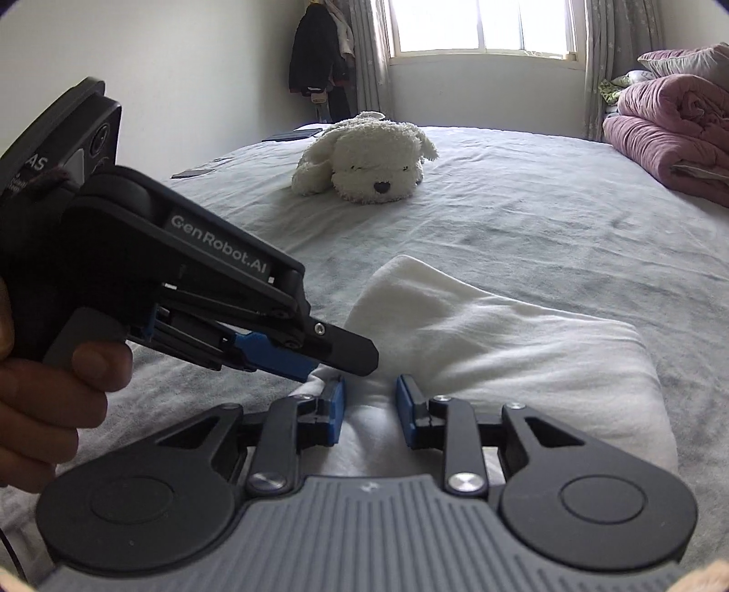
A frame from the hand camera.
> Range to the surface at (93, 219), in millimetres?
Approx. 71 millimetres.
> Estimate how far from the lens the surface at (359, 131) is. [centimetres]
Approx. 40.9 centimetres.
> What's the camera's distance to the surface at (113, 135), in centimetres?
Approx. 11.2 centimetres.
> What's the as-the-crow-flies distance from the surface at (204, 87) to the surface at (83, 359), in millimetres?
Approx. 2143 millimetres.
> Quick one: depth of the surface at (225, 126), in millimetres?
Approx. 1809 millimetres.
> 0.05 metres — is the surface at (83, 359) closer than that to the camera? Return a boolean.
False
